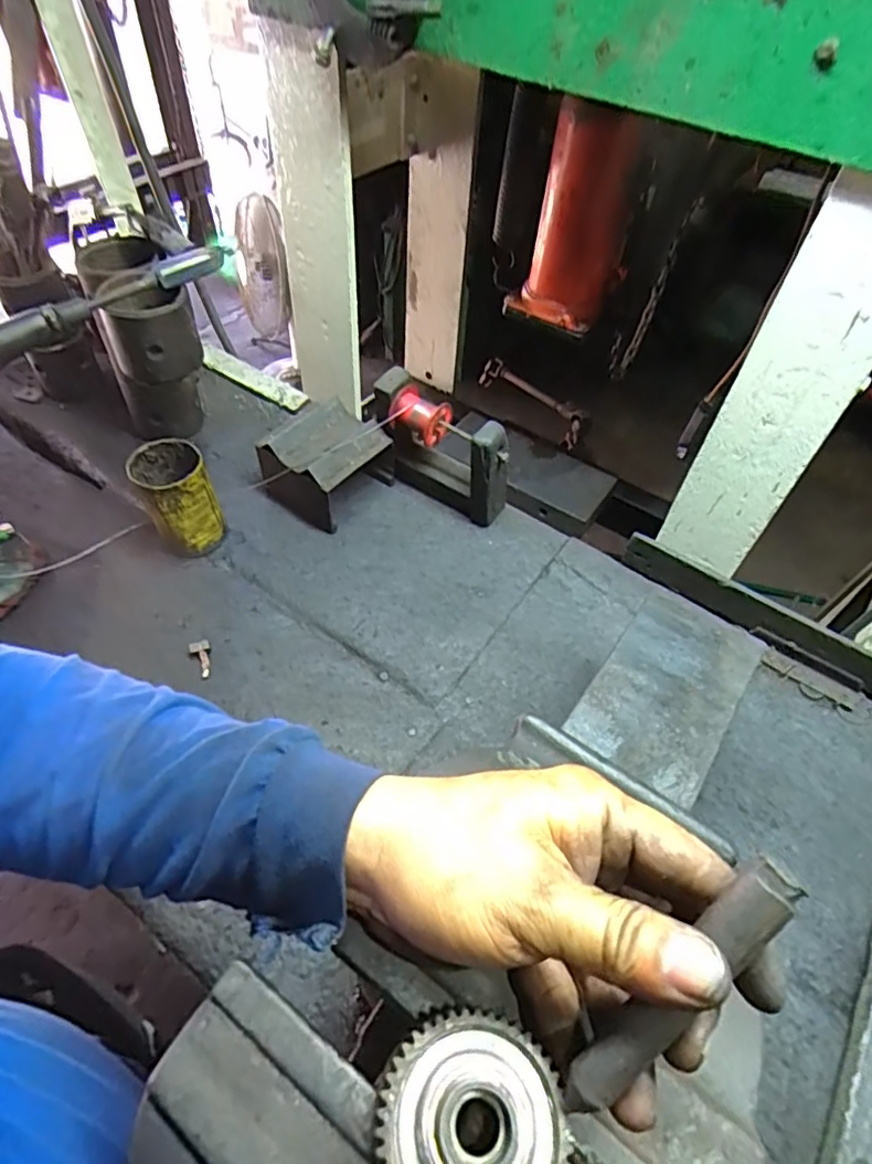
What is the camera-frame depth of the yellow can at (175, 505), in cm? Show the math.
Edges: (149, 441), (211, 551)
Actual size parallel to the image plane ≈ 14.3 cm
Size in the image = √((211 − 149)² + (551 − 441)²) = 126 px
Focal length ≈ 620 px
Distance from the camera = focal length × actual size / size in the image = 620 × 14.3 / 126 = 70.4 cm
